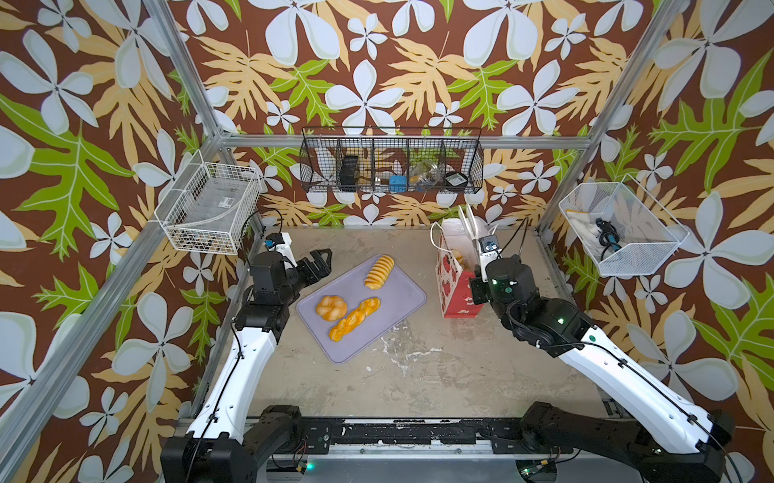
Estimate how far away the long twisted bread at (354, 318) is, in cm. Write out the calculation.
True span: about 20.3 cm
Opposite edges: (331, 340), (378, 297)
Apparent span = sqrt((378 - 331)^2 + (340 - 297)^2) = 64 px
Focal length: about 300 px
Distance = focal length * true span / apparent span = 300 * 20.3 / 64 = 95.2 cm
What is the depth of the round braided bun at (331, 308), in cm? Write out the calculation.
True span: about 9.9 cm
Opposite edges: (316, 308), (346, 308)
Apparent span = 346 - 316 = 30 px
Distance = focal length * true span / apparent span = 300 * 9.9 / 30 = 99.0 cm
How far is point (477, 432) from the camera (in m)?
0.763
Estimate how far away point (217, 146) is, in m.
0.947
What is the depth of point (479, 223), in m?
0.898
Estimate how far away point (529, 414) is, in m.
0.678
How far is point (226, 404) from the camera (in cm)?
42.5
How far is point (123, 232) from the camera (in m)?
0.614
